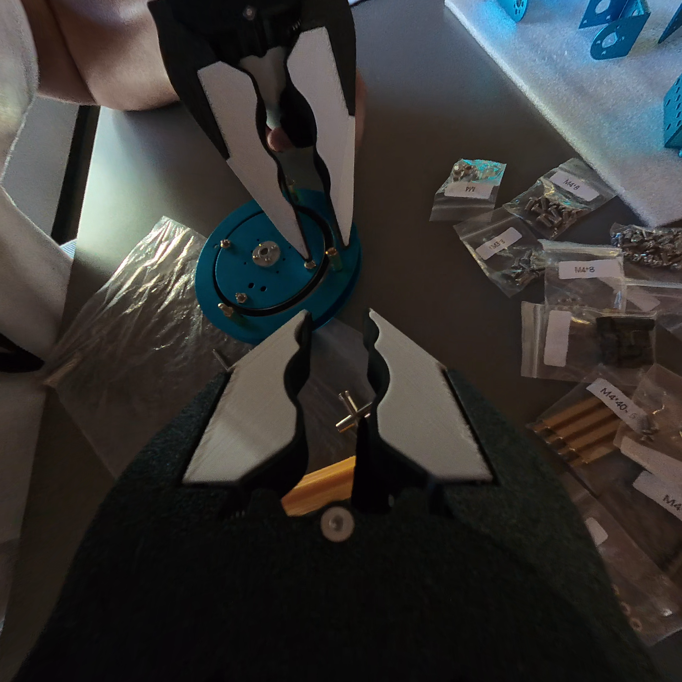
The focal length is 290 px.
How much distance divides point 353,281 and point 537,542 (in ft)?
0.507

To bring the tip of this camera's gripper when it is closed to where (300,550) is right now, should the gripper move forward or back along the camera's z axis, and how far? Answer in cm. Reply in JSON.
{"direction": "back", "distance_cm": 10.4}

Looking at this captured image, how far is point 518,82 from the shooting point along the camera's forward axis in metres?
0.230

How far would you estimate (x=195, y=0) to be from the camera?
132 mm

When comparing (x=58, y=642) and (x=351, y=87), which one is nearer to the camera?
(x=58, y=642)

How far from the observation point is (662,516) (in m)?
0.125

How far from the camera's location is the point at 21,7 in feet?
0.803

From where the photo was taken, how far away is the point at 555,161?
0.655 feet

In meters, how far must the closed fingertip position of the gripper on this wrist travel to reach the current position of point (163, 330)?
0.161

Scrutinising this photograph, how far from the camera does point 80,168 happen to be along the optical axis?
6.054 ft

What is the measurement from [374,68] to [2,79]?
312 millimetres

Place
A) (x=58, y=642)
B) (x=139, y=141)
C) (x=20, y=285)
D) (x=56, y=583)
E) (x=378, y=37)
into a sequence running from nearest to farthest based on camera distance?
(x=58, y=642) < (x=56, y=583) < (x=20, y=285) < (x=378, y=37) < (x=139, y=141)

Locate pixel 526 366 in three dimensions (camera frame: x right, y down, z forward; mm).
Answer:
(99, 14, 153)

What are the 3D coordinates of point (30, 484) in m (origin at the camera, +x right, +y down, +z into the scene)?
(-0.228, 0.105, 0.210)

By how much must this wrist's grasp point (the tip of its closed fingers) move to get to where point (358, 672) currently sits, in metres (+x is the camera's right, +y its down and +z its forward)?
(0.003, 0.058, -0.115)

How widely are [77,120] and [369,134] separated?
295.7 cm

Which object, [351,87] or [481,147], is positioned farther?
[481,147]

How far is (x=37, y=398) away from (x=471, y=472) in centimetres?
32.3

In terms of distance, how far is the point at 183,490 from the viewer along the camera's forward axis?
0.061 m

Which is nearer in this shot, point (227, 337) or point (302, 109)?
point (302, 109)

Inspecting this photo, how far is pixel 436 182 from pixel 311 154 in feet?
0.391

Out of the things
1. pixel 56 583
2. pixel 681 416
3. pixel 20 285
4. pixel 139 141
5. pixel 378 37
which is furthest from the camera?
pixel 139 141

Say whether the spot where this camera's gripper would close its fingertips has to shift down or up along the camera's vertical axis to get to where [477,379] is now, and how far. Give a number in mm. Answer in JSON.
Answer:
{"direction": "down", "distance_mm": 37}

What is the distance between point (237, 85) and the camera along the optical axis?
142 millimetres

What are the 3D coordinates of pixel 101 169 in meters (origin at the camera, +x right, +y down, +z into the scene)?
(-0.283, -0.202, 0.337)

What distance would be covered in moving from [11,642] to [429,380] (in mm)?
297

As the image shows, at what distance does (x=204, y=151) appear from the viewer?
0.301 metres
